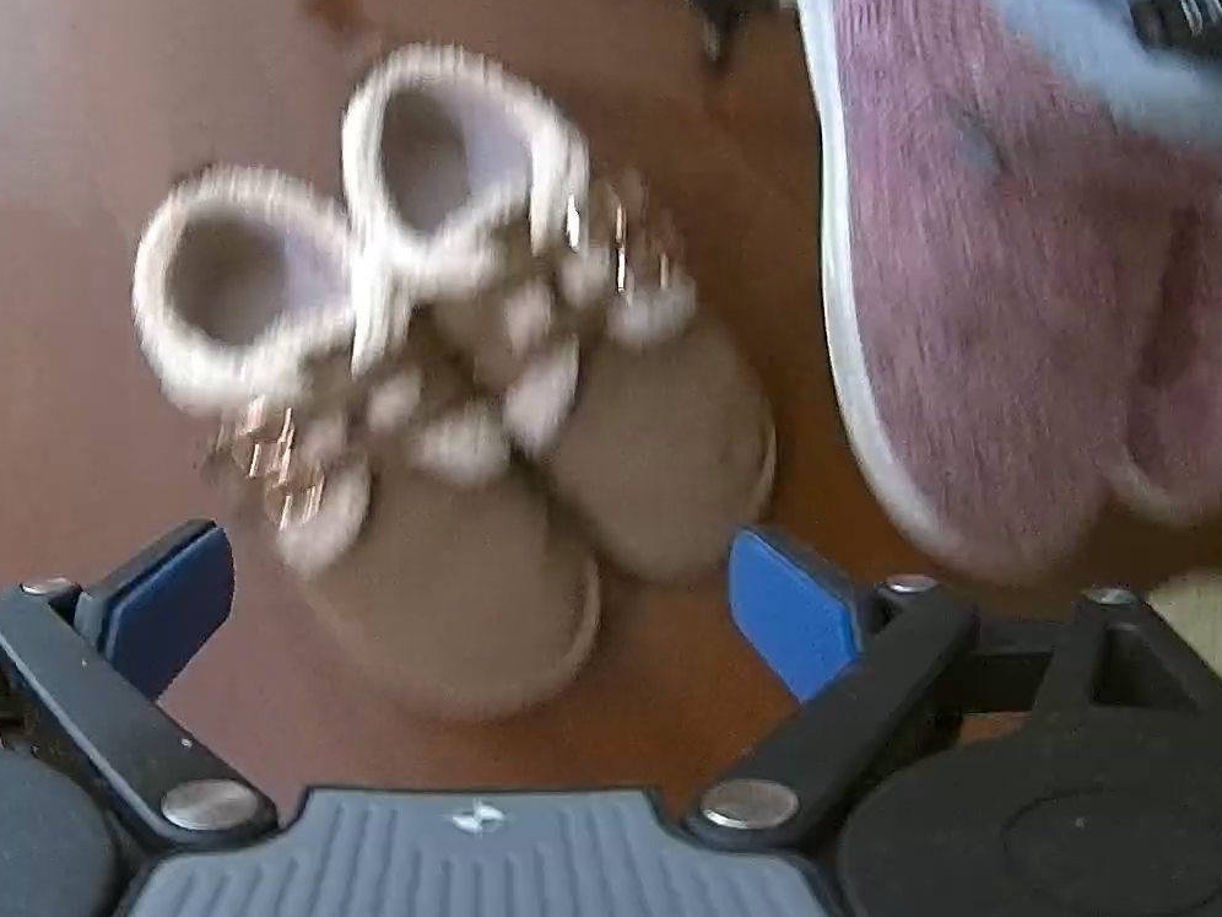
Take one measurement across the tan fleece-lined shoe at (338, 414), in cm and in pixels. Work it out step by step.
Physical size ~ 24.9 cm
Edges: (185, 186), (533, 703)
Size in the image = sqrt((533 - 185)**2 + (703 - 186)**2) = 623 px
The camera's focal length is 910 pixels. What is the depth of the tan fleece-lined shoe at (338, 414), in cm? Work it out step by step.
Distance from the camera = focal length * physical size / size in the image = 910 * 24.9 / 623 = 36.4 cm
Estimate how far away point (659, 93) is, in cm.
44.8
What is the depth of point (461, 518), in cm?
36.2
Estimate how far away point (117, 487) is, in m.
0.375
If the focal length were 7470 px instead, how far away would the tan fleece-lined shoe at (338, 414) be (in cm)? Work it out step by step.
Distance from the camera = focal length * physical size / size in the image = 7470 * 24.9 / 623 = 298.6 cm
